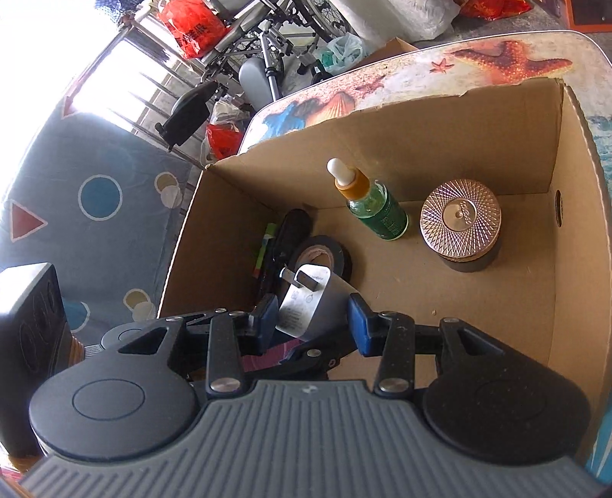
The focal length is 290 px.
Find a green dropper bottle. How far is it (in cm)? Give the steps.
Position in the image: (370, 203)
Endpoints: (352, 213), (379, 182)
Apparent span = √((379 − 352)² + (213 − 182)²) = 41 px
Real span ≈ 3.1 cm
Distance = focal length × real span ÷ apparent span = 290 × 3.1 ÷ 41 = 21.9 cm
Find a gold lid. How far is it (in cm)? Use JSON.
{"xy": [462, 213], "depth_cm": 17.3}
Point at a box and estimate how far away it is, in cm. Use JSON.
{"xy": [523, 139], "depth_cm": 13.4}
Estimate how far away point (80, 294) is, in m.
0.94
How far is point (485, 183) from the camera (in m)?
0.19
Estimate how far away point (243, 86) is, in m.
0.97
